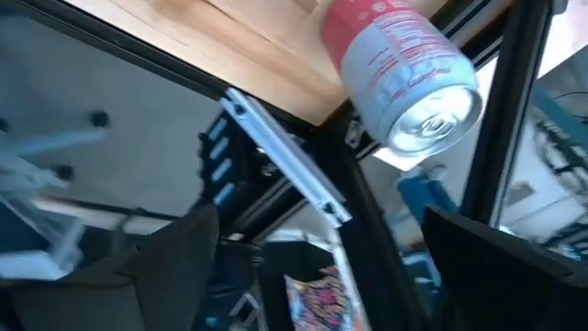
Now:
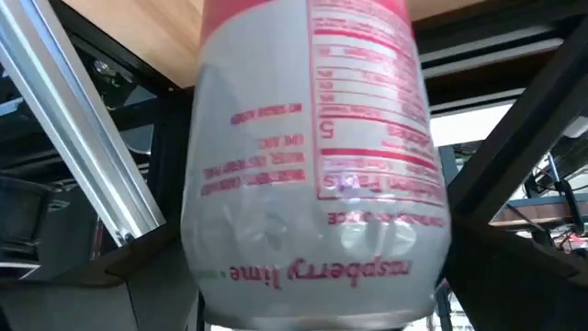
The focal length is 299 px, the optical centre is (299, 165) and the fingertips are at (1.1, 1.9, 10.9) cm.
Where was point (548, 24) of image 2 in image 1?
out of view
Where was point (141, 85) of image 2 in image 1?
[294, 131]
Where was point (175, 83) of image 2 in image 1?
[311, 124]
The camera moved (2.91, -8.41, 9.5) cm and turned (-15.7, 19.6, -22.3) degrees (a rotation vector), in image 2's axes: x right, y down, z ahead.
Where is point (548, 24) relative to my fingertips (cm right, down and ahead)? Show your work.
Same point in image 1: out of view, so can't triangulate
Depth by eye ≈ 13.1 cm
Right of the camera ≈ 11.0 cm
Down from the camera ≈ -6.3 cm
Offset = (right, down, depth) − fingertips = (11.0, -6.3, 13.1) − (1.1, 1.9, 10.9) = (9.9, -8.2, 2.2) cm
Is that point where the fingertips would close? no
